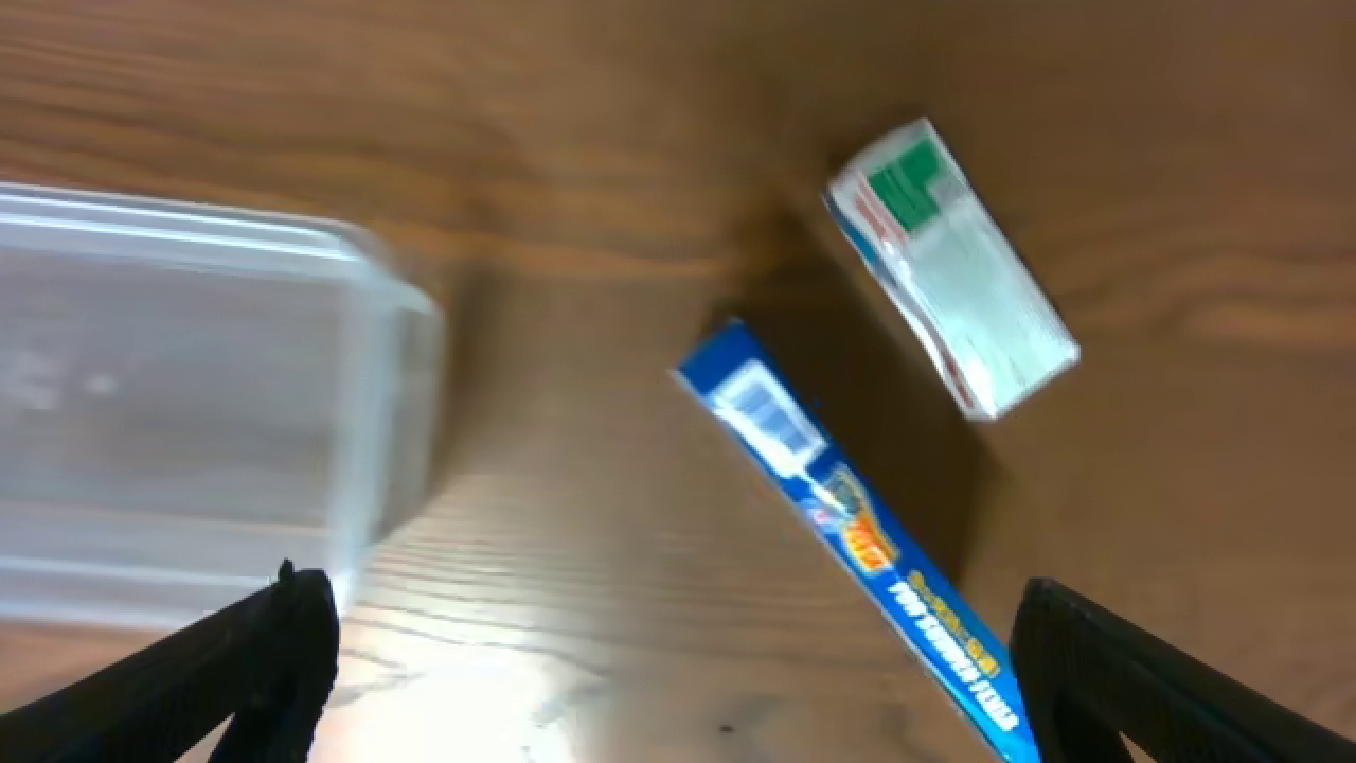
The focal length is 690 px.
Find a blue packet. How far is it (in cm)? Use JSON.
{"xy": [732, 378], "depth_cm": 21.3}
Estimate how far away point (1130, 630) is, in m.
0.077
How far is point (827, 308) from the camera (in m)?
0.317
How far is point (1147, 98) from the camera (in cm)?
32.2
